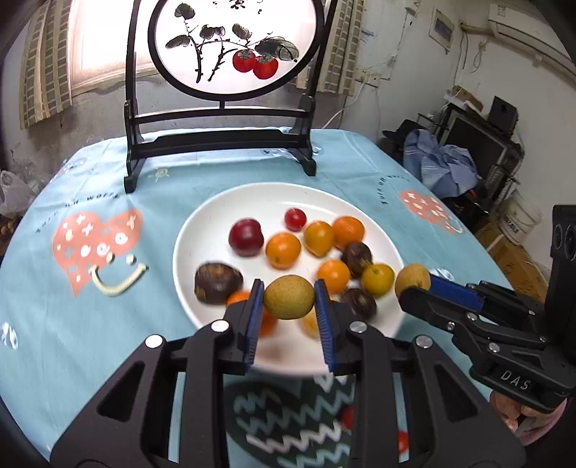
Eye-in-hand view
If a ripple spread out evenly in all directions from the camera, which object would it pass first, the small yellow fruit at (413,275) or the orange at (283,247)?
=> the small yellow fruit
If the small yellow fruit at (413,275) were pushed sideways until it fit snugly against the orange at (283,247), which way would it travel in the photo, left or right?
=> left
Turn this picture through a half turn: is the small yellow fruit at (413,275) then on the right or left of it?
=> left
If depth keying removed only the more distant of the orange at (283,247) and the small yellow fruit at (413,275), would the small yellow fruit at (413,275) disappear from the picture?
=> no
